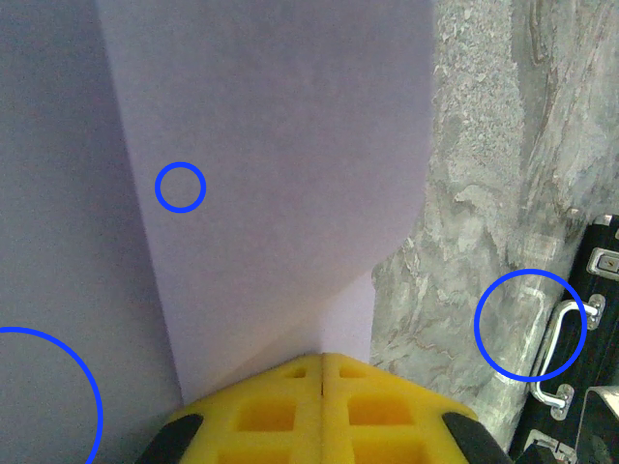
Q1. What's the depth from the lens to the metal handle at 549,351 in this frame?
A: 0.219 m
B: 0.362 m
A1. B

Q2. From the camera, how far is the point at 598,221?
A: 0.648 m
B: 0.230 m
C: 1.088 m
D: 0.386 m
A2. D

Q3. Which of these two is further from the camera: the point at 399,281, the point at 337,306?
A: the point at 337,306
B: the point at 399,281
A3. B

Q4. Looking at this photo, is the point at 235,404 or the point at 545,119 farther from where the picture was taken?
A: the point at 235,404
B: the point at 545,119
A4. B

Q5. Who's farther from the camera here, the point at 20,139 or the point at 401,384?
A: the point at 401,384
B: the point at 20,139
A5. A

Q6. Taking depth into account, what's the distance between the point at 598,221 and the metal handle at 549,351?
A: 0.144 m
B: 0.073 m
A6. A

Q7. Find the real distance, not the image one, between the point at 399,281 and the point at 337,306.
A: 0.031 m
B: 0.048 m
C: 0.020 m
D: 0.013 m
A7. A

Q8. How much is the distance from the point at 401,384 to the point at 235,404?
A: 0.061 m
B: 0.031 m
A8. B

